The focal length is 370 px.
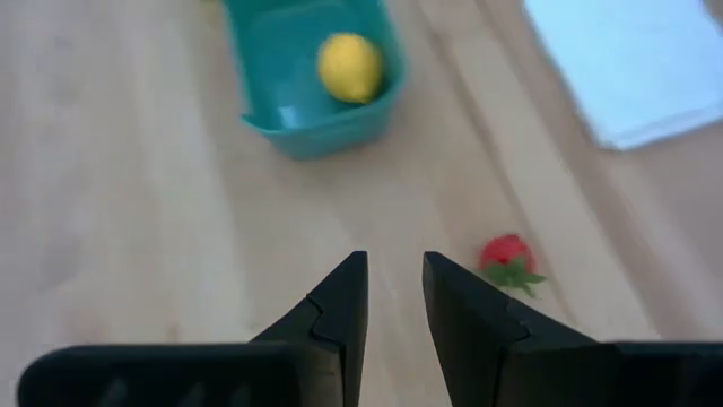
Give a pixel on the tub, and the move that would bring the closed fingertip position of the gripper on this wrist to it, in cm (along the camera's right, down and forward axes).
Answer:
[282,113], offset (-7.0, -8.8, 16.0)

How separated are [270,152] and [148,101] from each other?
0.361 ft

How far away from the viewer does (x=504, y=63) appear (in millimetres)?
272

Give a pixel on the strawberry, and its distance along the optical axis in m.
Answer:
[505,259], 0.209 m

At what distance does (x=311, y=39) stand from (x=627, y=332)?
0.968 feet

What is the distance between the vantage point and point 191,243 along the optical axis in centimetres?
24.8

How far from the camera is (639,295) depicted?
22.1 cm

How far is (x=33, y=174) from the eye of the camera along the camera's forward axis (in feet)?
0.883

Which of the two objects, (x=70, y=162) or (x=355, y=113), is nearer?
(x=355, y=113)

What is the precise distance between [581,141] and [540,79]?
0.055 meters

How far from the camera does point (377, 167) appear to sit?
255mm

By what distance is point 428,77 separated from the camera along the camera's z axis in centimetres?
27.2

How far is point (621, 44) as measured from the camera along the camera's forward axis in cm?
26.5

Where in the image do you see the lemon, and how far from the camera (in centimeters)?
(347, 66), 23.6 centimeters

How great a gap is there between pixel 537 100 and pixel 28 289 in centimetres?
37.7

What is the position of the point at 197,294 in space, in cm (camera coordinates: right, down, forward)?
(-10.9, 5.7, 23.8)

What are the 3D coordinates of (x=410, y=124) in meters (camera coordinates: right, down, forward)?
(0.033, -0.059, 0.263)

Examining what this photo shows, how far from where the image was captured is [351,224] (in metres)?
0.245

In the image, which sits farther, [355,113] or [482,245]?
[482,245]
